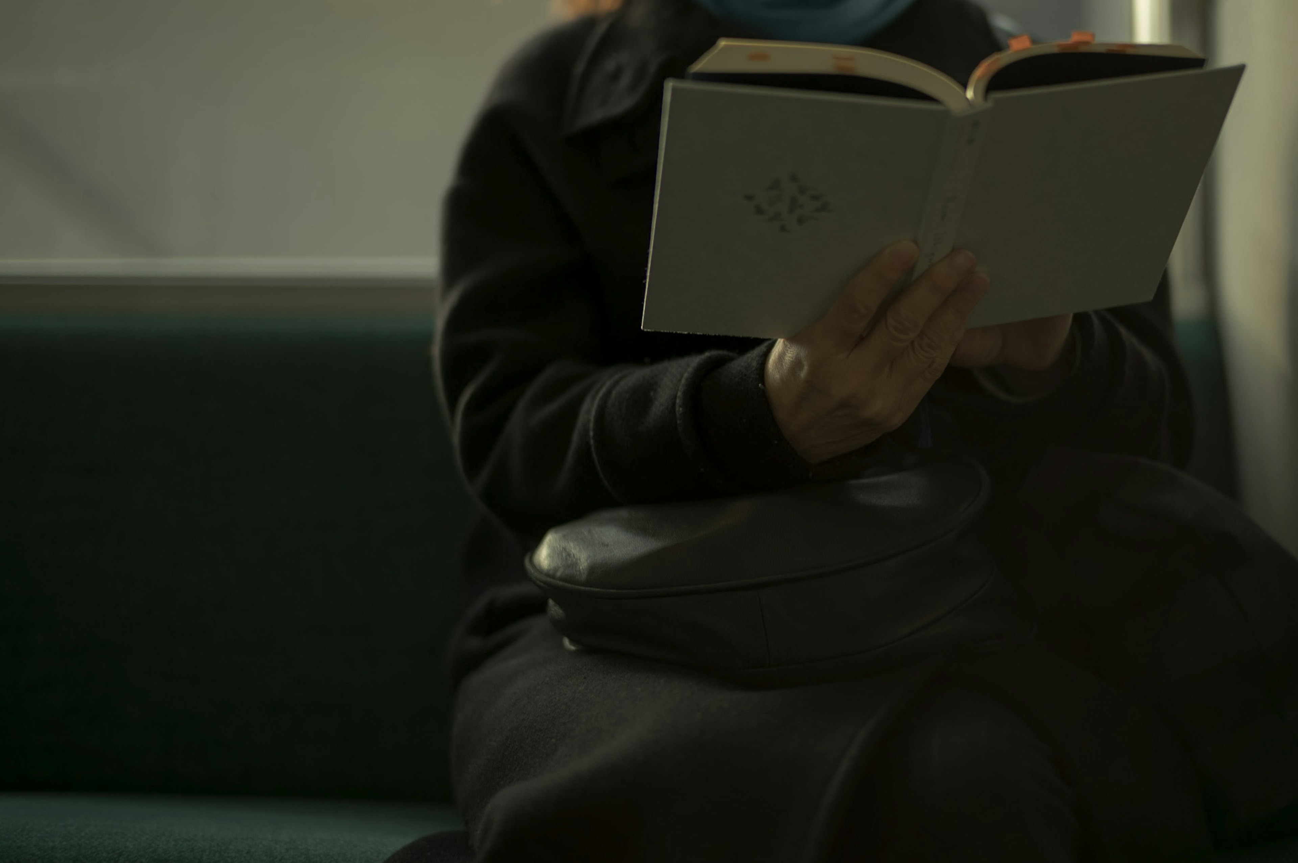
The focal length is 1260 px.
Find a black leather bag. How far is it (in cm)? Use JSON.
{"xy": [791, 577], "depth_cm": 63.5}
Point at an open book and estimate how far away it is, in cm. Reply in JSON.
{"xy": [923, 174], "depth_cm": 57.7}
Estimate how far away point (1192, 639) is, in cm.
69.8
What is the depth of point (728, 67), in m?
0.557
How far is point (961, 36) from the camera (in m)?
0.924
